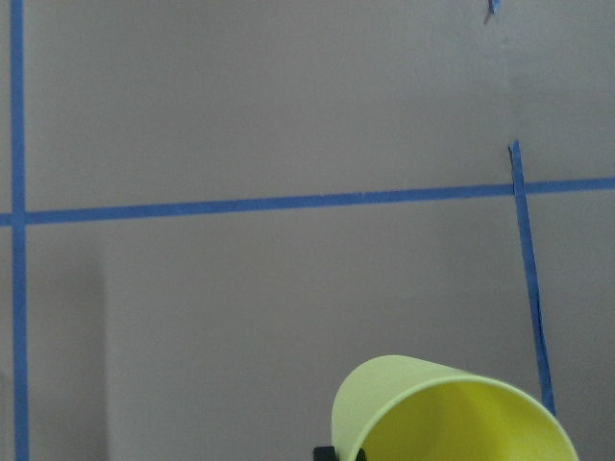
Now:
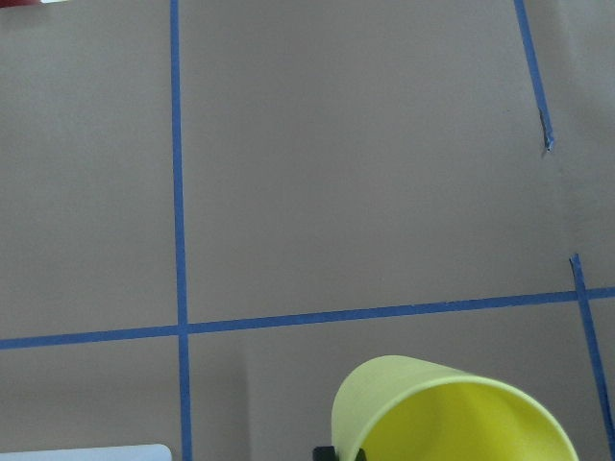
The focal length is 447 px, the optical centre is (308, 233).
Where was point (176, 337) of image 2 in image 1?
[8, 229]
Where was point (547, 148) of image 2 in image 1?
[491, 12]
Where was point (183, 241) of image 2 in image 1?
[21, 104]
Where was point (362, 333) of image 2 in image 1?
[257, 228]
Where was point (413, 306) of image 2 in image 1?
[322, 197]
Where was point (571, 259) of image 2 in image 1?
[510, 147]
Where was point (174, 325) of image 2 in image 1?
[6, 213]
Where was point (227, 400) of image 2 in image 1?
[77, 309]
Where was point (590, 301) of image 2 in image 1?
[528, 196]
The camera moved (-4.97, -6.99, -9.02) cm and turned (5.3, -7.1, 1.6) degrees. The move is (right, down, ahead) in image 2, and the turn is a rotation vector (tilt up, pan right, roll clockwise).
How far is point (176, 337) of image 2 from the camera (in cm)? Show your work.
Match in image 1: (8, 229)
Lens distortion: small
With the camera's turn undone = (8, 229) rotated by (-5.3, 7.1, -1.6) degrees = (82, 276)
Shift in x = 82 − 176 = -94 px
Pixels from centre = 82 − 308 = -226 px
Depth = (focal length × move right − pixels from centre × move ahead) / shift = (447 × (-4.97) − (-226) × (-9.02)) / (-94) = (-2221.59 − 2038.52) / (-94) = -4260.11 / (-94) = 45.3 cm
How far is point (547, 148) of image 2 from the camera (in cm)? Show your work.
Match in image 1: (491, 12)
Lens distortion: small
With the camera's turn undone = (491, 12) rotated by (-5.3, 7.1, -1.6) degrees = (544, 44)
Shift in y = 44 − 148 = -104 px
Pixels from centre = 44 − 233 = -189 px
Depth = (focal length × move down − pixels from centre × move ahead) / shift = (447 × (-6.99) − (-189) × (-9.02)) / (-104) = (-3124.53 − 1704.78) / (-104) = -4829.31 / (-104) = 46.4 cm
